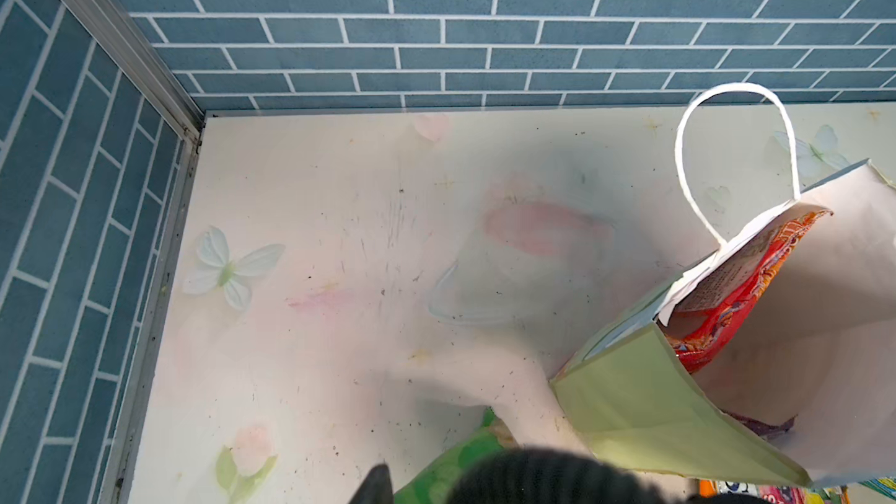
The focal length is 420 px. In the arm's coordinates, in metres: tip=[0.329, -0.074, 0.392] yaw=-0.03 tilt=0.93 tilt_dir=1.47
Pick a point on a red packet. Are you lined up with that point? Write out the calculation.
Red packet: pixel (735, 278)
Spot straight below the gripper: (480, 468)
Error right in the picture ≈ 0.226 m
Error up in the picture ≈ 0.119 m
Picture right, in the arm's axes = (cos(yaw), sin(yaw)) = (cos(-0.03), sin(-0.03)) = (1.000, -0.030)
Picture up, in the arm's axes = (-sin(yaw), cos(yaw)) = (0.030, 1.000)
Move = error right × picture right + error up × picture up = 0.226 × (1.000, -0.030) + 0.119 × (0.030, 1.000) = (0.230, 0.112) m
Target = tip + move = (0.329, -0.074) + (0.230, 0.112) = (0.559, 0.038) m
Distance to move = √(0.230² + 0.112²) = 0.256 m
Lined up (within 0.02 m)? 0.256 ≥ 0.02, so no
